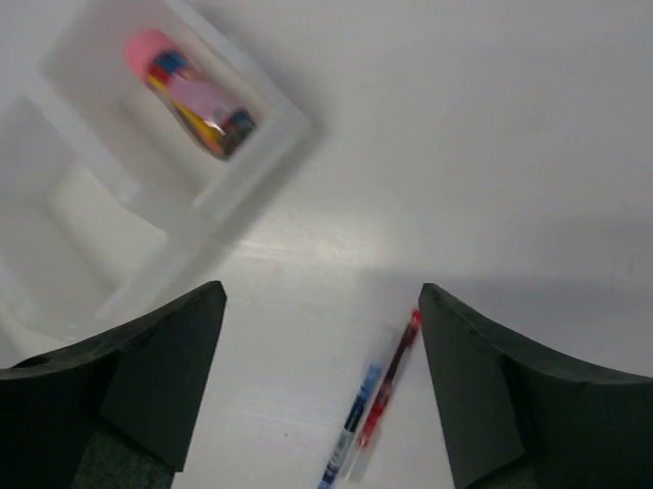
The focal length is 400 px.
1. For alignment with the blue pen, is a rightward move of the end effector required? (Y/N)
Y.
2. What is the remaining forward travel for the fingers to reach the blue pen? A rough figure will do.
4 cm.
